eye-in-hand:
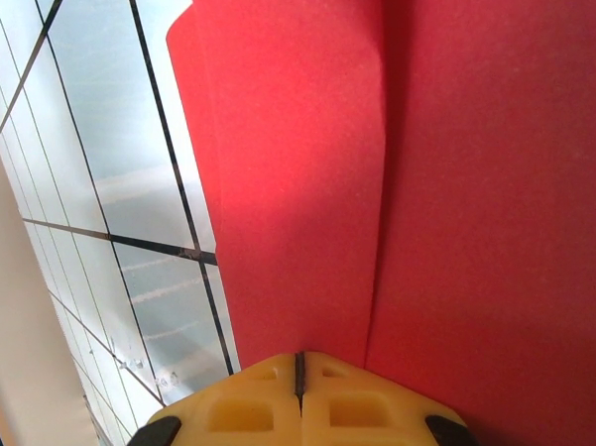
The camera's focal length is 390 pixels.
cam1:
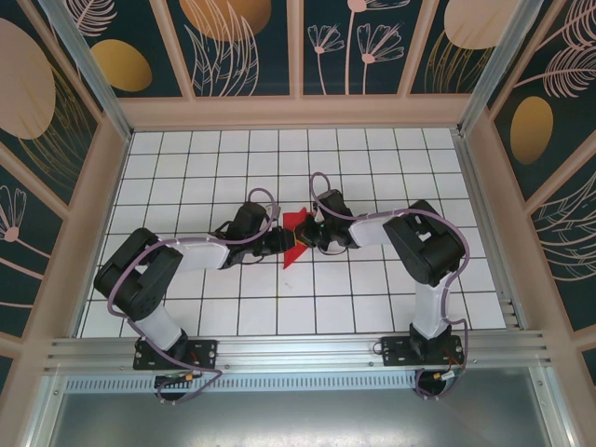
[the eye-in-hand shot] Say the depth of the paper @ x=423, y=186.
58 millimeters
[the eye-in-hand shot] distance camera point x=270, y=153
80 millimeters
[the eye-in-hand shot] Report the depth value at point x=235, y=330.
113 millimeters
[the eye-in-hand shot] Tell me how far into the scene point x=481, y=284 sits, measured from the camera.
55 millimeters
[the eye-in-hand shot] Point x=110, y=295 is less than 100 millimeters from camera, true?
no
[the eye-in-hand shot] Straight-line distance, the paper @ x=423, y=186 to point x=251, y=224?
46 millimeters
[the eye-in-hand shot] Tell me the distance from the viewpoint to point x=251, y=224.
93 millimeters
